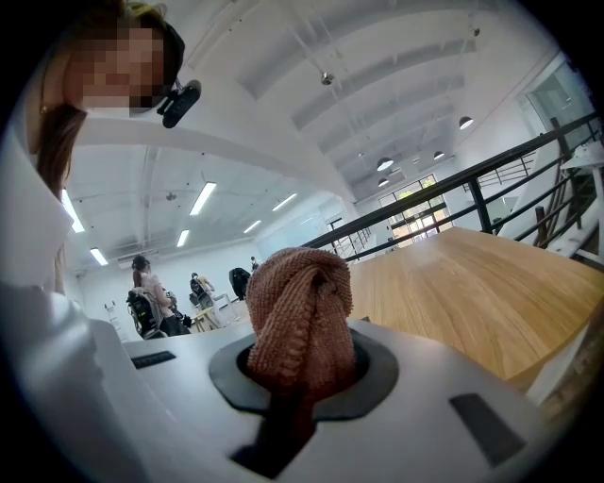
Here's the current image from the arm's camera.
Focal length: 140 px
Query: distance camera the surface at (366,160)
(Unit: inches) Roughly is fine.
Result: 208 in
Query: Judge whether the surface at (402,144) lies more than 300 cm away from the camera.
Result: yes
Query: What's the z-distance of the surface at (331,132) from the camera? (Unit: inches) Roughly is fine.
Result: 139 in
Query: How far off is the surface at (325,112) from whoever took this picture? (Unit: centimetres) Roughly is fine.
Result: 272 cm
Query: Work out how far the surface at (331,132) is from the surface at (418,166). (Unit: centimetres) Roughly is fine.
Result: 477 cm
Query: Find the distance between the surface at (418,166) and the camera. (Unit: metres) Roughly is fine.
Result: 5.15 m
